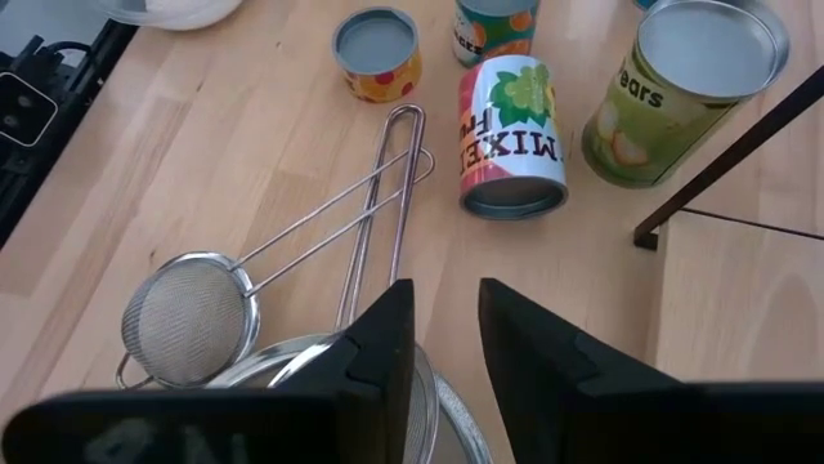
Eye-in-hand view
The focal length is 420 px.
From the camera's view, to catch the fruit can near column 690, row 72 before it topples sideways into the green-red-white labelled can near column 513, row 178, put the support on its right or left side?
Answer:
left
Listing them right to left as the camera sees them, which should I name first, the green-red-white labelled can near column 513, row 178 or the fruit can near column 690, row 72?
Answer:
the fruit can
